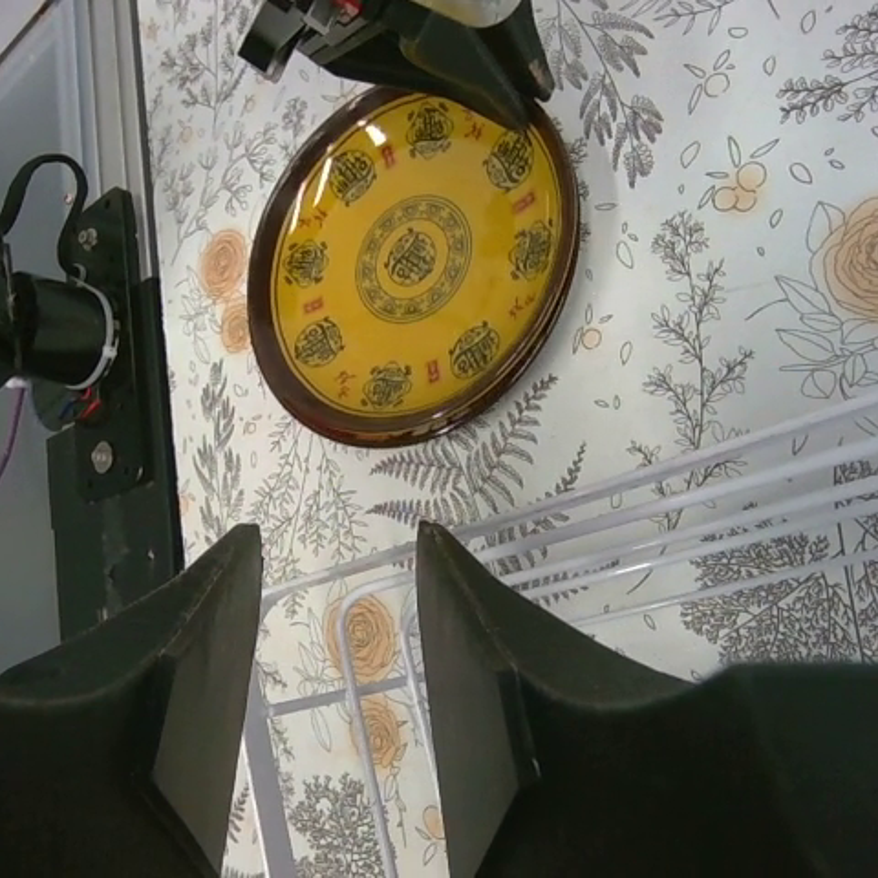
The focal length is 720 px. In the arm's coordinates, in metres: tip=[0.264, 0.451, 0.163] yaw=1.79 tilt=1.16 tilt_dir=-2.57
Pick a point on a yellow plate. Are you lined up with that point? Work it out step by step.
Yellow plate: at (414, 255)
Where the gripper would land if lowered straight down: (583, 550)
Error right in the picture ≈ -0.060 m
Error up in the picture ≈ 0.124 m
Picture right, in the arm's axes = (cos(yaw), sin(yaw)) = (cos(1.79), sin(1.79)) = (-0.217, 0.976)
Picture up, in the arm's axes = (-sin(yaw), cos(yaw)) = (-0.976, -0.217)
Move = error right * picture right + error up * picture up = -0.060 * (-0.217, 0.976) + 0.124 * (-0.976, -0.217) = (-0.108, -0.085) m
Goal = tip + move = (0.264, 0.451) + (-0.108, -0.085) = (0.156, 0.366) m
Length of the move = sqrt((-0.108)^2 + (-0.085)^2) = 0.137 m
Lined up (within 0.02 m)? 0.137 >= 0.02, so no
